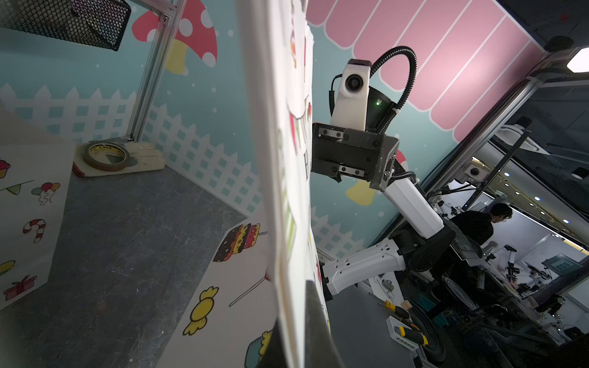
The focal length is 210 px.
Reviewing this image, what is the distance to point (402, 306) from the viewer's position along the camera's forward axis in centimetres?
86.9

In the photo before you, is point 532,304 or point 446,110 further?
point 532,304

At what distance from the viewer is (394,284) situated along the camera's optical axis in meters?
0.971

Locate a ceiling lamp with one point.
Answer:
(578,60)

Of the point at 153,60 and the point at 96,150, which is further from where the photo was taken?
the point at 153,60

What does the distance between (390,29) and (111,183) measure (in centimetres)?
87.4

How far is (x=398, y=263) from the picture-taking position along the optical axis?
19.01 inches

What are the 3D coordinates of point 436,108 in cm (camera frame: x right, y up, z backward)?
(43.6, 20.4, -64.2)

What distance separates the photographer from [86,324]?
1.092 feet

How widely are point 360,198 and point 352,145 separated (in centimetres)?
52.8

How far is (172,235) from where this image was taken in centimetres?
54.3

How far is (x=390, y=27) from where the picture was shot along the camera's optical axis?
589 mm

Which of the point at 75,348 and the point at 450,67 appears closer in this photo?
the point at 75,348

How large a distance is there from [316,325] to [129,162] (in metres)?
0.774

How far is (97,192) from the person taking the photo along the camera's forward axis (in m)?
0.512

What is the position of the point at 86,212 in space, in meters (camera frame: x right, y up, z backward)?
(-0.475, -0.073, -0.460)

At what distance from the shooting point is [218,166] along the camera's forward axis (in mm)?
803

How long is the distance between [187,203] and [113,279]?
0.283 metres
